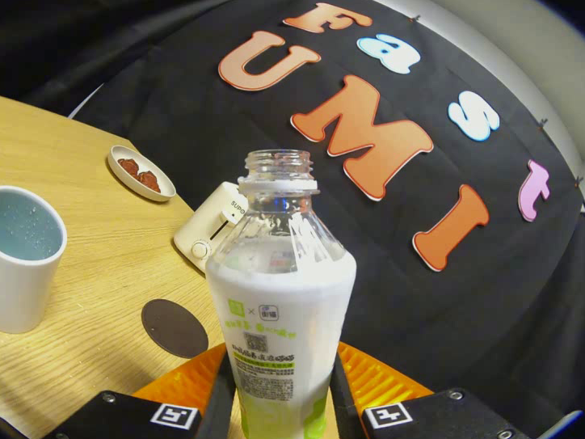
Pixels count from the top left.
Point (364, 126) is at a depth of 27 in.
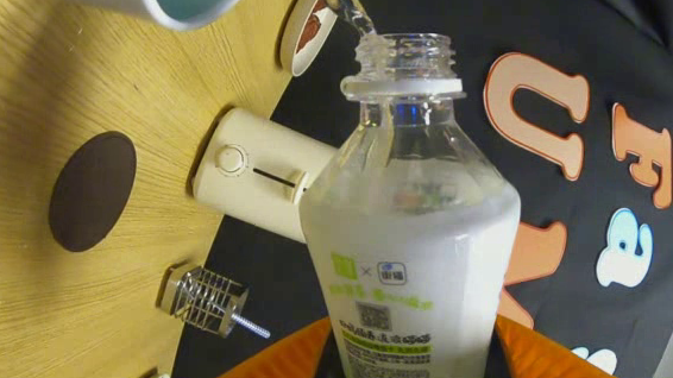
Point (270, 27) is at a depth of 15 in.
